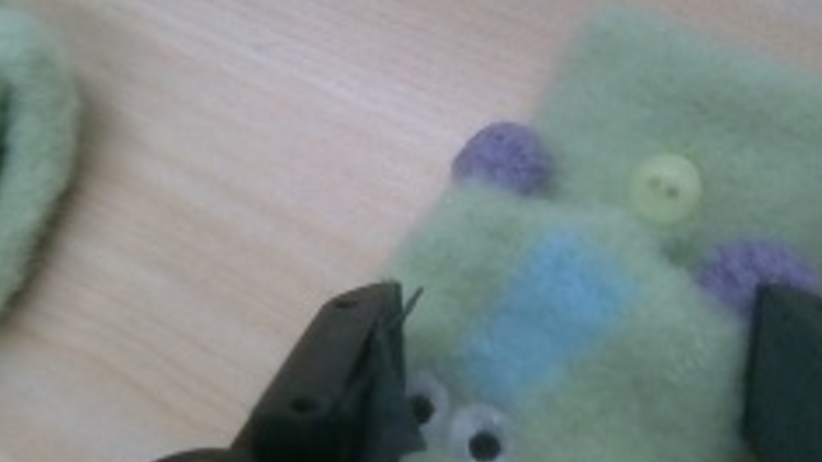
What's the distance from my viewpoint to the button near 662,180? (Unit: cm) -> 12.1 cm
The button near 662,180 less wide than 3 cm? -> yes
